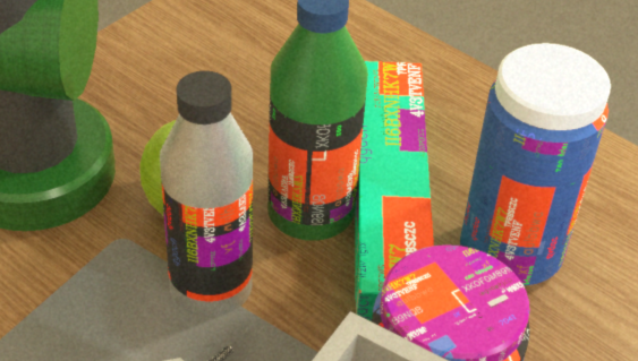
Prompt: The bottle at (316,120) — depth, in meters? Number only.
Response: 0.691

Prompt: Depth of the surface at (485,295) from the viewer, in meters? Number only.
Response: 0.599

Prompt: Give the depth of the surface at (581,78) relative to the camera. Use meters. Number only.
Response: 0.661

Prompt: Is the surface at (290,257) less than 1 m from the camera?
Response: yep

